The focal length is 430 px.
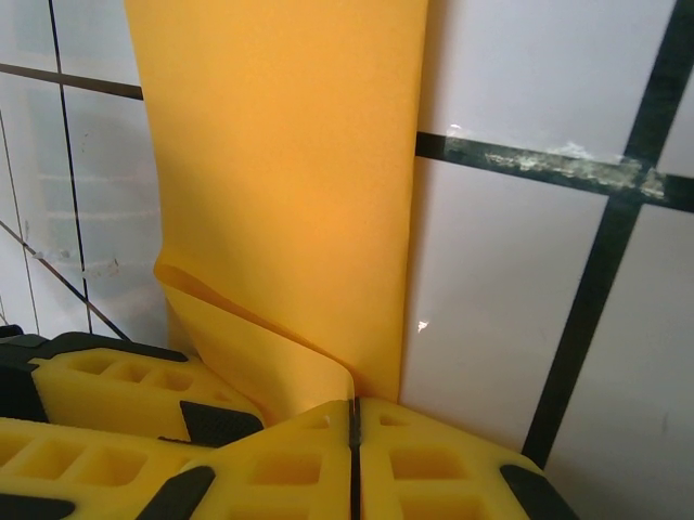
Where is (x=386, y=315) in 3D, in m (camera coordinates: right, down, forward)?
(0.008, 0.010, 0.083)

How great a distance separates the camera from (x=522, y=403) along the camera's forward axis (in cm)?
7.0

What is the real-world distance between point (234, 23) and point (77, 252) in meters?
0.155

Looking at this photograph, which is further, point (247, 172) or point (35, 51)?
point (35, 51)

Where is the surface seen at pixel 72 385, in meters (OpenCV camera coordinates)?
(-0.071, 0.031, 0.110)

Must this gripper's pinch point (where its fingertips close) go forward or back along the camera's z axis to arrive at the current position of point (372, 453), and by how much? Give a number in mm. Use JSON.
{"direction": "back", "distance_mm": 26}

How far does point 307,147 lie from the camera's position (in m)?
0.086

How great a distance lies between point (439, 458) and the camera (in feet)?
0.230

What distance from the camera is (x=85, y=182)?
6.86 inches

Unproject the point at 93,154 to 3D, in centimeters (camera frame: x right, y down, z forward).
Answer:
(-9.7, -4.2, 16.3)

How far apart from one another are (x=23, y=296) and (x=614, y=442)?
13.76 inches

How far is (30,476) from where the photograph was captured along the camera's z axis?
80 mm

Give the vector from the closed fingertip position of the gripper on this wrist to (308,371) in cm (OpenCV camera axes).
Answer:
(-1.1, -0.9, 0.8)

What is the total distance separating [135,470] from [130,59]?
4.55 inches

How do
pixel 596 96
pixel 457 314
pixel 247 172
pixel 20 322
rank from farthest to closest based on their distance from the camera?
pixel 20 322, pixel 247 172, pixel 457 314, pixel 596 96

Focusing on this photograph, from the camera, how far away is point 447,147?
0.069 meters

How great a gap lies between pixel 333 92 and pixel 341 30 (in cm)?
1.0

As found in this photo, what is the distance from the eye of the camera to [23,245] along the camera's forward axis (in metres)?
0.263

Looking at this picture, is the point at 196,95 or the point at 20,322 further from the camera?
the point at 20,322

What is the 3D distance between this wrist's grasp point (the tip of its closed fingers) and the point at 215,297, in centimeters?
5.6

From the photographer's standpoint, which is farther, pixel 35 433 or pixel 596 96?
pixel 35 433

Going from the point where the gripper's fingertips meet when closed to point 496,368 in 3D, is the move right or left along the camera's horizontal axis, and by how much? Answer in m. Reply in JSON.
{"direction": "right", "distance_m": 0.023}

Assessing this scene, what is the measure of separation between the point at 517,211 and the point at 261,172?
0.188 feet

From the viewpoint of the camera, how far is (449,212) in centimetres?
7.1

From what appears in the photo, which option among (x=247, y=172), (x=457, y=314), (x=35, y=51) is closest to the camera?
(x=457, y=314)

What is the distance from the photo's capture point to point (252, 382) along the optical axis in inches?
4.61

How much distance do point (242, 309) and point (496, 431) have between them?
7.0 centimetres
